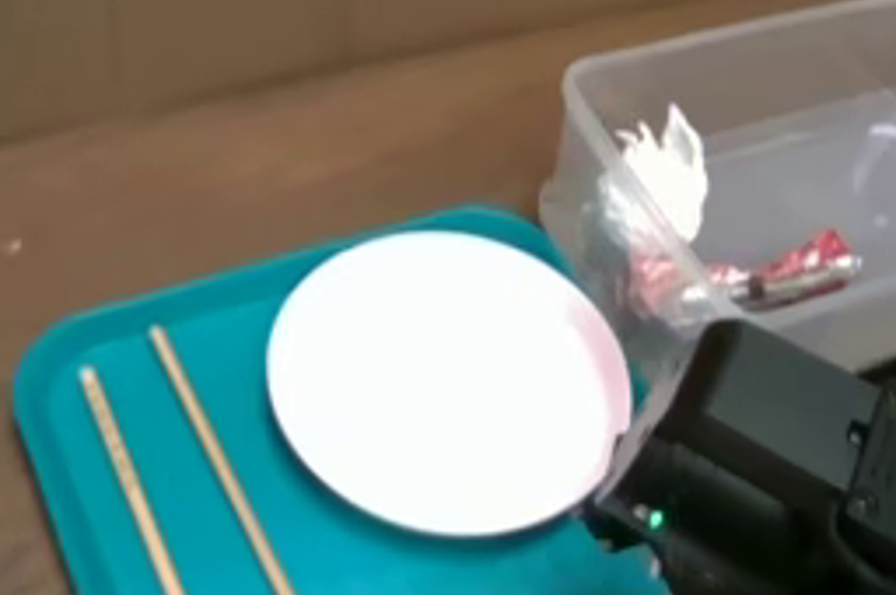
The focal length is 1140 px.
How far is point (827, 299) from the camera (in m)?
0.545
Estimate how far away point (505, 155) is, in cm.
70.3
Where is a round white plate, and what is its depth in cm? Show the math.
Position in the image: (449, 397)
Opposite edges: (271, 383), (628, 383)
Span in the image = 628 - 271 = 357 px
Actual span ≈ 18.5 cm
Depth = focal length × actual span / span in the image = 1140 × 18.5 / 357 = 59.1 cm
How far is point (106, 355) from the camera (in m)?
0.575
